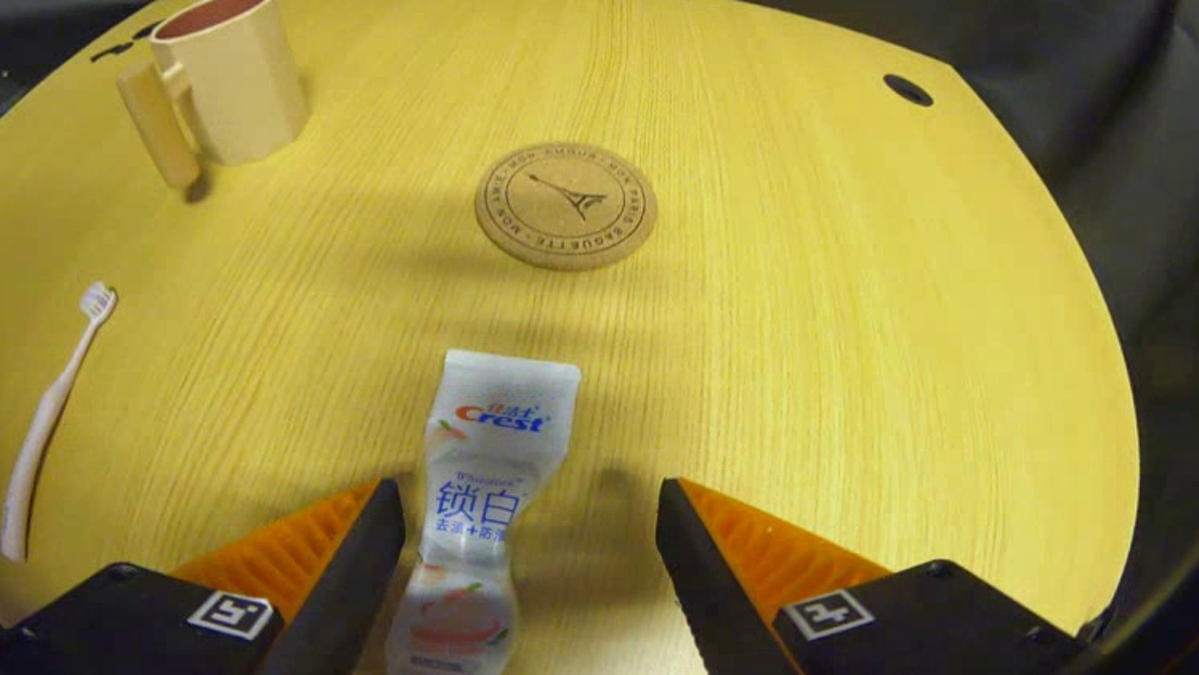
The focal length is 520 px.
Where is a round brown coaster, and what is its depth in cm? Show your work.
Position in the image: (565, 202)
Edges: (476, 206), (656, 206)
Apparent span = 656 - 476 = 180 px
Physical span ~ 9.4 cm
Distance = focal length * physical span / apparent span = 520 * 9.4 / 180 = 27.2 cm
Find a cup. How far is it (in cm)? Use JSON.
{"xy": [209, 93], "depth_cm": 22.5}
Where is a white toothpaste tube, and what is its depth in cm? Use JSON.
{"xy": [451, 614], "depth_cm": 11.5}
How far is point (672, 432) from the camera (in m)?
0.184
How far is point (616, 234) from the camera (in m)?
0.250
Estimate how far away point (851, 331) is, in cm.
21.5
